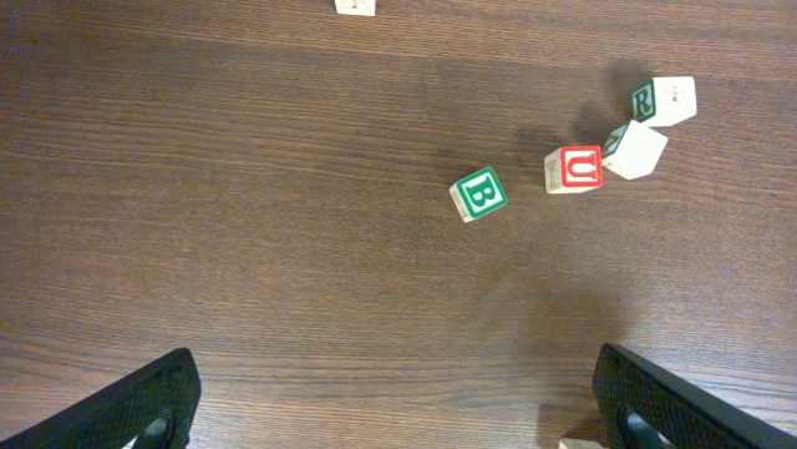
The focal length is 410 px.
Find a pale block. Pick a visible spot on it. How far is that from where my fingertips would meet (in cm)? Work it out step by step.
Where the fingertips would meet: pixel (395, 368), depth ~ 9.5 cm
Pale block: pixel (665, 97), depth ~ 29.9 cm
Ahead = object depth - fingertip depth = 29.9 - 9.5 = 20.4 cm
Right of the fingertips ~ 20.0 cm
Down from the fingertips ~ -12.9 cm
Distance = sqrt(ahead**2 + right**2 + down**2) = sqrt(20.4**2 + 20.0**2 + (-12.9)**2) = 31.3 cm
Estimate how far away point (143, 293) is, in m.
0.312
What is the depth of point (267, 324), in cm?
31.2
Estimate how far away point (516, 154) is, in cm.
32.6
